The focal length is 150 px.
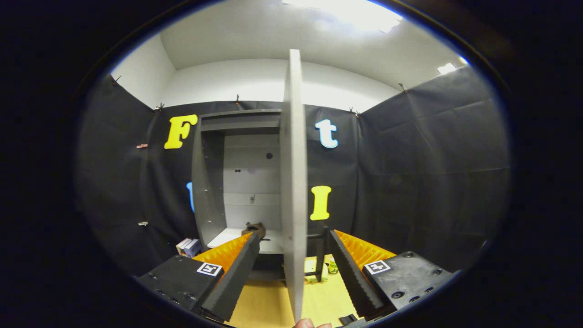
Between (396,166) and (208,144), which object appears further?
(396,166)

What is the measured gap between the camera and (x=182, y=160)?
867 millimetres

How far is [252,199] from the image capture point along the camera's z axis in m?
0.772

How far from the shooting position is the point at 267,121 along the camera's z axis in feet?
1.594

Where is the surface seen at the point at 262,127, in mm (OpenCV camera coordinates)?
(-117, -169, 495)

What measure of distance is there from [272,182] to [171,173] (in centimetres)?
80.3

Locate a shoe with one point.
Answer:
(255, 228)

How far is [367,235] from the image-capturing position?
3.592 feet

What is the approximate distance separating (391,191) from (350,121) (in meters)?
0.899

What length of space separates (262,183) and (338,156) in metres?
0.801

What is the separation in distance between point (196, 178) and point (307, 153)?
92.9 cm

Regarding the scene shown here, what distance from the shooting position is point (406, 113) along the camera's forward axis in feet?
2.663

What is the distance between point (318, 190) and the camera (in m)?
1.224

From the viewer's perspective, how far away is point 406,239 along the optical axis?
27.34 inches

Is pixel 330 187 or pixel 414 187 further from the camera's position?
pixel 330 187

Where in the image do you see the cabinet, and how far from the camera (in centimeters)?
(207,182), 55.4 centimeters

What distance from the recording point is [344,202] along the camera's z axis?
1.265 m

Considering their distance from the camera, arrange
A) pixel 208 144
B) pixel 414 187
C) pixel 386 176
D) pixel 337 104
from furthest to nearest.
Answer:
pixel 337 104 > pixel 386 176 > pixel 414 187 > pixel 208 144

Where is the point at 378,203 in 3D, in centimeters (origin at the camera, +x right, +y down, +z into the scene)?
(68.4, 32.1, 107.3)
